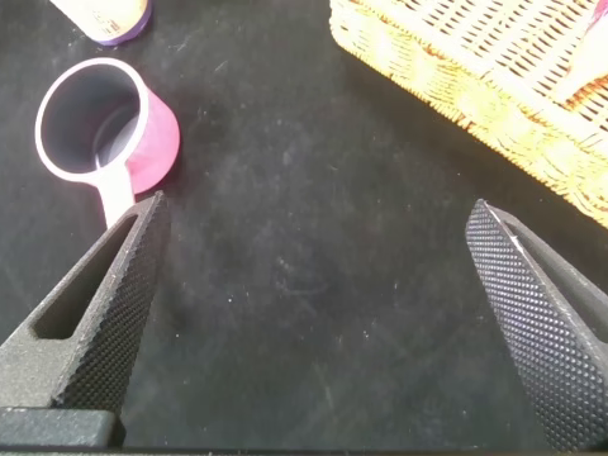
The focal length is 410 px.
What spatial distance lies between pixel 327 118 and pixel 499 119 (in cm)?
11.1

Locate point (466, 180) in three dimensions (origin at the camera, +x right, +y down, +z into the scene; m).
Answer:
(0.102, -0.030, 0.261)

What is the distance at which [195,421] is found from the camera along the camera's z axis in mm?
269

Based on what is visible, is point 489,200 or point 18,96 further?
point 18,96

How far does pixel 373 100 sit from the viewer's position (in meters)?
0.286

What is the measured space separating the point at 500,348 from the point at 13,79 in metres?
0.452

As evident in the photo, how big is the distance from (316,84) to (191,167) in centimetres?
11.0

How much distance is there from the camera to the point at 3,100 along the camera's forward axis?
0.364 m

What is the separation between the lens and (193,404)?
27.2 centimetres

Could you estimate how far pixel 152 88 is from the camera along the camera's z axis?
1.085 ft

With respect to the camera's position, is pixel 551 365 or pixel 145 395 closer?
pixel 551 365

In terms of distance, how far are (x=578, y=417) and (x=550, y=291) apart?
0.077 feet

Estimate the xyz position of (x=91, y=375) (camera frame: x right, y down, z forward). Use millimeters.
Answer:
(-42, 29, 78)

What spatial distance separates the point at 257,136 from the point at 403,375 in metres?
0.189

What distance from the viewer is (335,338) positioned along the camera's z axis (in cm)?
26.0

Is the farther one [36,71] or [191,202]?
[36,71]

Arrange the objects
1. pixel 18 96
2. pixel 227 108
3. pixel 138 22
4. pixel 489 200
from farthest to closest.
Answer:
1. pixel 18 96
2. pixel 138 22
3. pixel 227 108
4. pixel 489 200

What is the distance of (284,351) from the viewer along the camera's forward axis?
0.871ft

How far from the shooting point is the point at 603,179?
0.203 m

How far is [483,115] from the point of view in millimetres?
242

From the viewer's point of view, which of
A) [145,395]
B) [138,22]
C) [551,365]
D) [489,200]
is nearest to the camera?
[551,365]

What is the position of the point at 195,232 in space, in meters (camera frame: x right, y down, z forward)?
(-0.079, 0.003, 0.297)

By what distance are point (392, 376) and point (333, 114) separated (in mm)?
177
